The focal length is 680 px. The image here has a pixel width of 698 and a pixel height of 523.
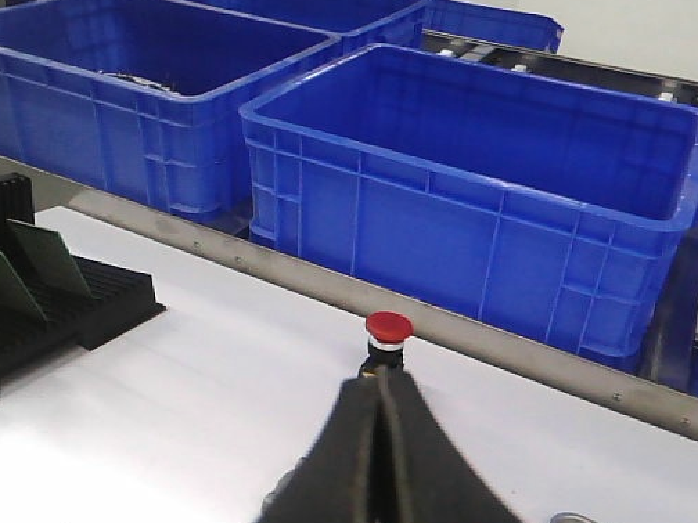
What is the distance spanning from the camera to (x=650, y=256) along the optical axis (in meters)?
0.54

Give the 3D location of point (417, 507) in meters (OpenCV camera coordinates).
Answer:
(0.008, 0.027, 0.076)

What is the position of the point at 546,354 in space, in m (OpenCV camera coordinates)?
(0.180, 0.085, 0.623)

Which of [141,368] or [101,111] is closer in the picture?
[141,368]

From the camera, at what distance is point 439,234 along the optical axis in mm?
629

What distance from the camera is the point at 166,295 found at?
0.69 m

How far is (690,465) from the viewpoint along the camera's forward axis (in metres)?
0.55

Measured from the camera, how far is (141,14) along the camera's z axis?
3.524 ft

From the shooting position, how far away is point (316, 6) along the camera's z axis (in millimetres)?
1268

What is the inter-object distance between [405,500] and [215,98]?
26.84 inches

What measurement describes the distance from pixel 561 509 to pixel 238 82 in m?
0.53

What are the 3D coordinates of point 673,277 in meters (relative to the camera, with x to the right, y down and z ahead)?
(0.350, 0.017, 0.732)

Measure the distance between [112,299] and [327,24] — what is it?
2.722 ft

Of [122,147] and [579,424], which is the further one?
[122,147]

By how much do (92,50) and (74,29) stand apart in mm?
43

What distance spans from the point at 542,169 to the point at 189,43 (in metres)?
0.57

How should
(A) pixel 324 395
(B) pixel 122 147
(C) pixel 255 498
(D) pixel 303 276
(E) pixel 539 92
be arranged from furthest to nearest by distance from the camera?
(E) pixel 539 92, (B) pixel 122 147, (D) pixel 303 276, (A) pixel 324 395, (C) pixel 255 498

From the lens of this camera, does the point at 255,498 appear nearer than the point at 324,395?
Yes

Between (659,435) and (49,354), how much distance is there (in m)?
0.52

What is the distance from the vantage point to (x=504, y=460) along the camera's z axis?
529 millimetres

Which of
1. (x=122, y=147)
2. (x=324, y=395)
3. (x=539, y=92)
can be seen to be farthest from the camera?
(x=539, y=92)

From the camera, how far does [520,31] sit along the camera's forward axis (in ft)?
6.86

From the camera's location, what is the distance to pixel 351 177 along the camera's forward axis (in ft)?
2.11
